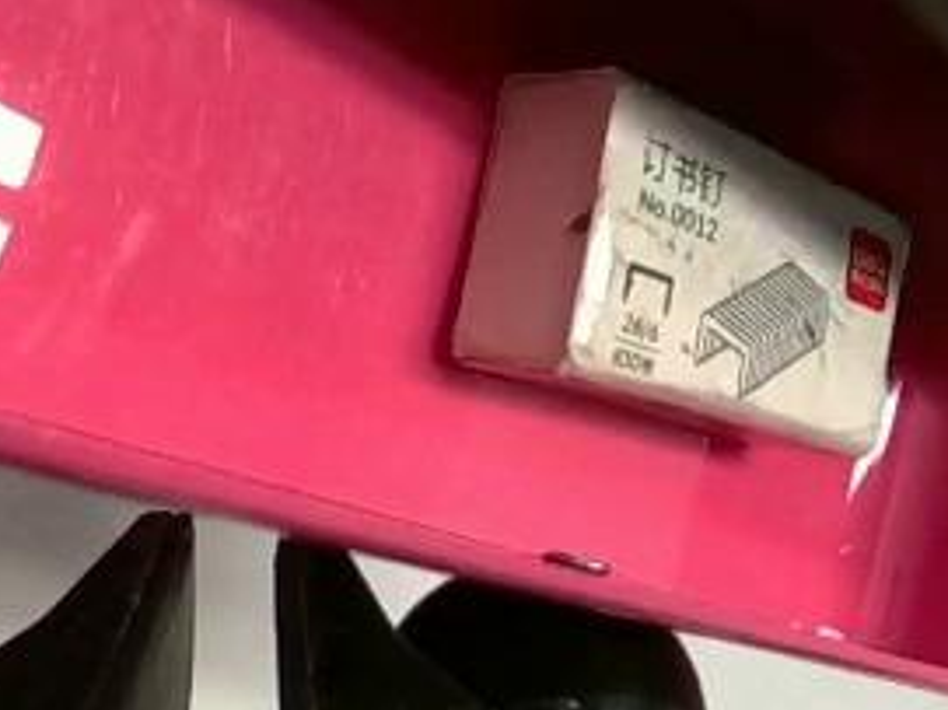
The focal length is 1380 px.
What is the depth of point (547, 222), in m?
0.15
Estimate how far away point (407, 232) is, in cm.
15.3
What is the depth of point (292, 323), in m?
0.15
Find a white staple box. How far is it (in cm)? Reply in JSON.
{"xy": [690, 257], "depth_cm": 15.0}
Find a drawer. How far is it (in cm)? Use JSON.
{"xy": [208, 68], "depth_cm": 13.7}
